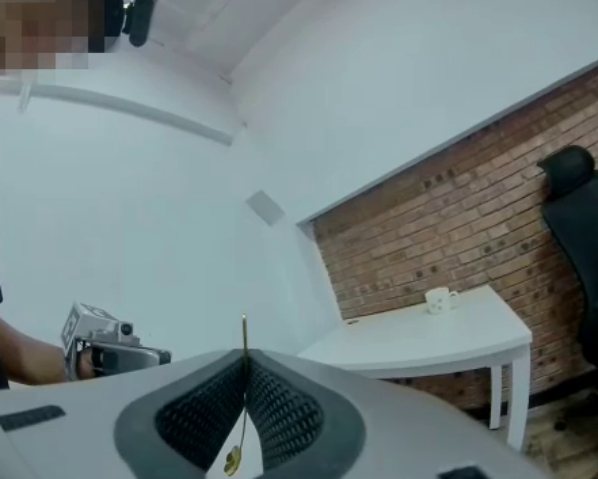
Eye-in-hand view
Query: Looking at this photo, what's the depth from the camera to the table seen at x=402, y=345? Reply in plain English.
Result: From the lens, the table seen at x=402, y=345 is about 63.9cm away.
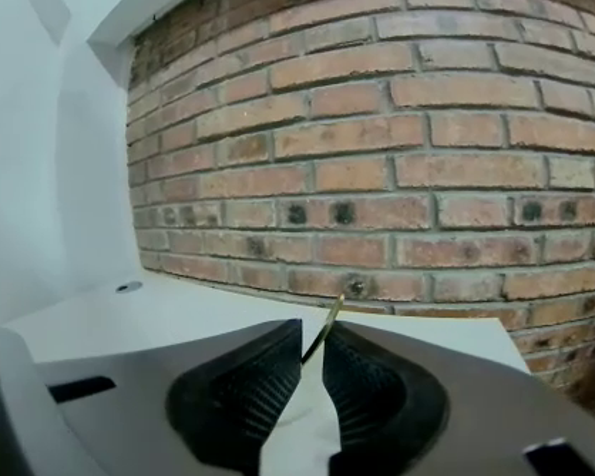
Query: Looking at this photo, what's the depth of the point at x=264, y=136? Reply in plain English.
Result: From the lens, the point at x=264, y=136 is about 34.1cm away.
